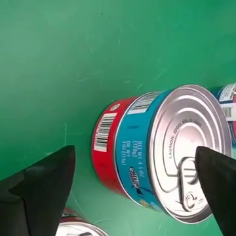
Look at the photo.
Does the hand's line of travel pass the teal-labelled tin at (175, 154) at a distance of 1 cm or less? nope
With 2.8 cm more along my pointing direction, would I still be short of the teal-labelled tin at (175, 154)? nope
